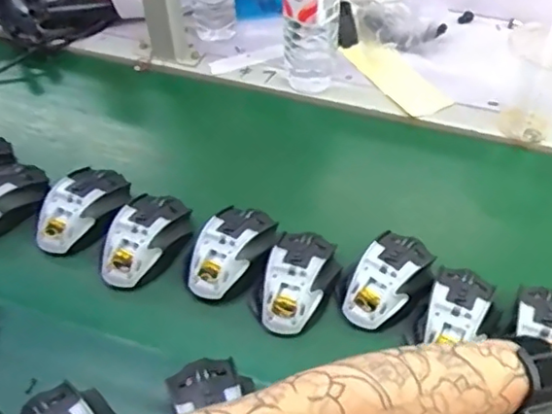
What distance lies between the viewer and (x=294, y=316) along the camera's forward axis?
571 mm

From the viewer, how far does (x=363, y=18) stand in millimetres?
888

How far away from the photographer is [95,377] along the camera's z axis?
536 millimetres

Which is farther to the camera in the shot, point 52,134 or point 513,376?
point 52,134

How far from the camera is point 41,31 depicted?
0.924m

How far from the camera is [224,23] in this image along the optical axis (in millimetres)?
917

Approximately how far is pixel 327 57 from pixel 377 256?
0.317m

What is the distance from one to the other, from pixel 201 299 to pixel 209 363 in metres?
0.088

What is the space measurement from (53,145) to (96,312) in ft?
0.904

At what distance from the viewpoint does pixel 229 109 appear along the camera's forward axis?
82.7 cm

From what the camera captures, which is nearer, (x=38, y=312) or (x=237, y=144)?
(x=38, y=312)

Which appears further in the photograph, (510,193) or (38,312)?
(510,193)

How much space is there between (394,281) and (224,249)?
0.562 ft

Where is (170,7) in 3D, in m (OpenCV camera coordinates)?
(-0.143, -0.272, 0.830)

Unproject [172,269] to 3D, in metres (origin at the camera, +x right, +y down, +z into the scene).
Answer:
(-0.106, 0.064, 0.623)

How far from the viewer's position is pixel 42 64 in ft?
2.944

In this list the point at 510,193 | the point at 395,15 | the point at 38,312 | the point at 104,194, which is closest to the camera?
the point at 38,312

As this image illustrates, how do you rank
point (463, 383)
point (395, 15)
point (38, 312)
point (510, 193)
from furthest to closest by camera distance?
point (395, 15) → point (510, 193) → point (38, 312) → point (463, 383)

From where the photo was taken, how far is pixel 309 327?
0.582m

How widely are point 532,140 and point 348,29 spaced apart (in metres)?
0.328

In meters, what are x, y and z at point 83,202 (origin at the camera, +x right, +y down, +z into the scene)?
(-0.206, -0.005, 0.656)

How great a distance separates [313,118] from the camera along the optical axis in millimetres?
802

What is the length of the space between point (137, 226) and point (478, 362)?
37.6 cm
